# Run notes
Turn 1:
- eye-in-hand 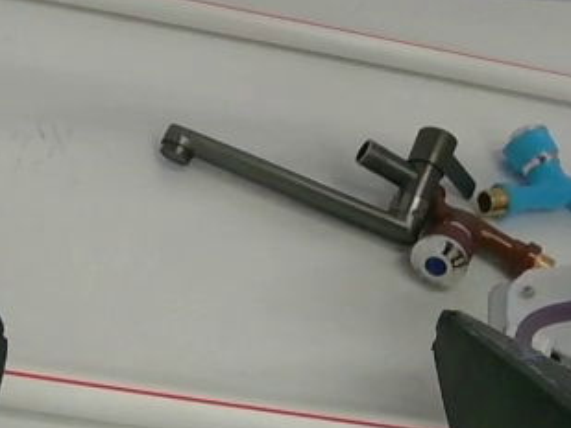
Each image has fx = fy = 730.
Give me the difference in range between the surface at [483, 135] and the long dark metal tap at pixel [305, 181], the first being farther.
approximately 5 inches
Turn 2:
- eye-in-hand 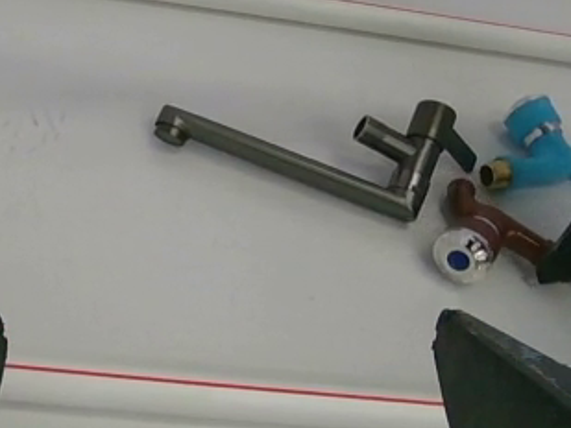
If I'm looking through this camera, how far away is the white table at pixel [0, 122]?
approximately 20 inches
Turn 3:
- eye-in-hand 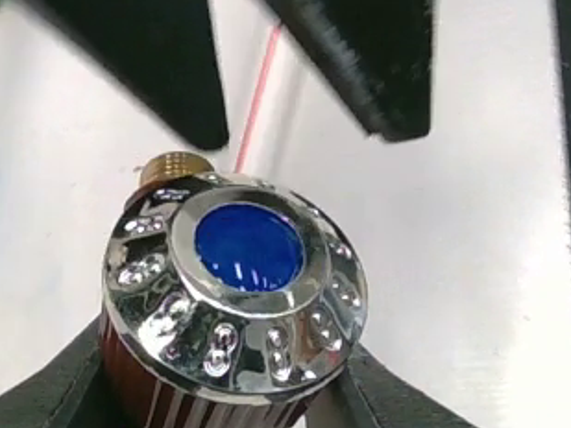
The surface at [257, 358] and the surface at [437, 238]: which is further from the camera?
the surface at [437, 238]
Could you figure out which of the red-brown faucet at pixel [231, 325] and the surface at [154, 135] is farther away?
the surface at [154, 135]
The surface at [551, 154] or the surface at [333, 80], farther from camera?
the surface at [551, 154]
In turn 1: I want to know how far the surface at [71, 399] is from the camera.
approximately 15 inches
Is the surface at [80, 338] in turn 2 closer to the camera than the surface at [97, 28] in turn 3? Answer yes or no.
no
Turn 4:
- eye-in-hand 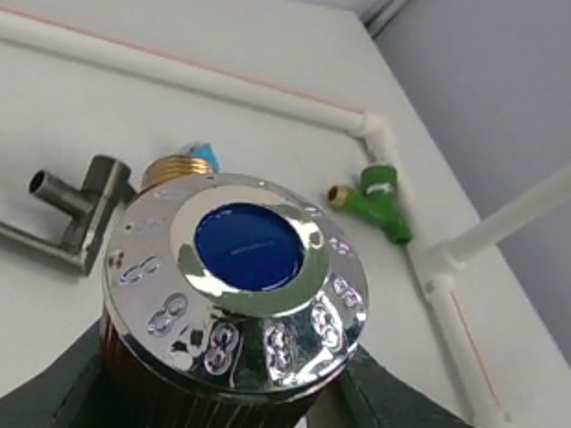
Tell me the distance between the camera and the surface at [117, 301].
approximately 4 inches
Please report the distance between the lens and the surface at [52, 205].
approximately 20 inches
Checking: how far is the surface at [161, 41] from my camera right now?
approximately 29 inches
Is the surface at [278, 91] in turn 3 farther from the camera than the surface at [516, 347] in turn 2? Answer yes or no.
yes
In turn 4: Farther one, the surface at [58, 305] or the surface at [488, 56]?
the surface at [488, 56]
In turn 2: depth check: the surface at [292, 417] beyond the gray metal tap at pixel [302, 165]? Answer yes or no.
no
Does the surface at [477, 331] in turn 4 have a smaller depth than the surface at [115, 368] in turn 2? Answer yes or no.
no
